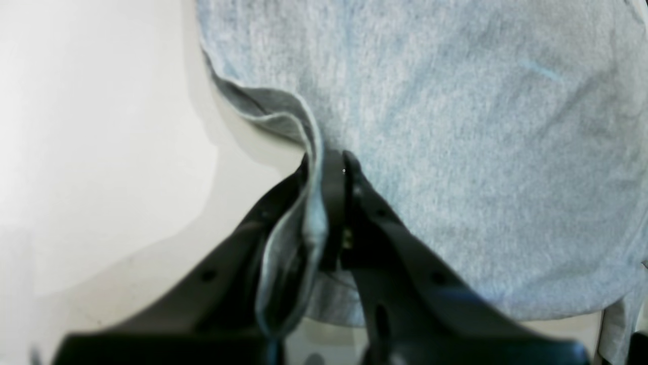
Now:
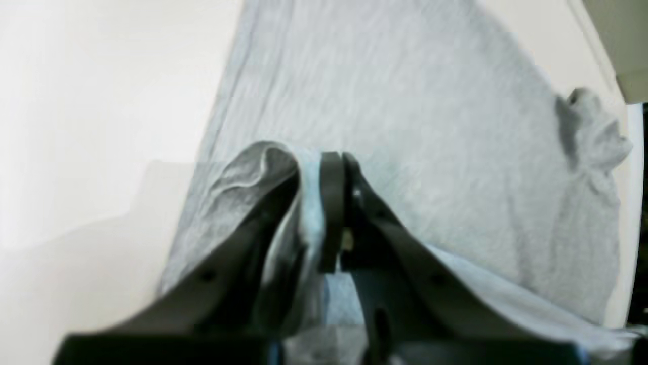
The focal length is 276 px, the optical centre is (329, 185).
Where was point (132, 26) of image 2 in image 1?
out of view
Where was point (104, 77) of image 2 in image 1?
out of view
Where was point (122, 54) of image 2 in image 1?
out of view
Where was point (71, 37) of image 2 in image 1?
out of view
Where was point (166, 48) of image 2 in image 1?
out of view
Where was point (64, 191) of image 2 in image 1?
out of view
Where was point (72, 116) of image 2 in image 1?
out of view
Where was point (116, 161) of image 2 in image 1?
out of view
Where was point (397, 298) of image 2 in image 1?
on the gripper
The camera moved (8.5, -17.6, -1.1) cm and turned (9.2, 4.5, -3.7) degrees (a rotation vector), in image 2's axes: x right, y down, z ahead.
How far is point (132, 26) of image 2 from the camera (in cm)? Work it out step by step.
Match in image 1: out of view, so can't triangulate
Depth ≈ 14.4 cm
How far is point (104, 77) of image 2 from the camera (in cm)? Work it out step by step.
Match in image 1: out of view, so can't triangulate
Depth ≈ 13.8 cm
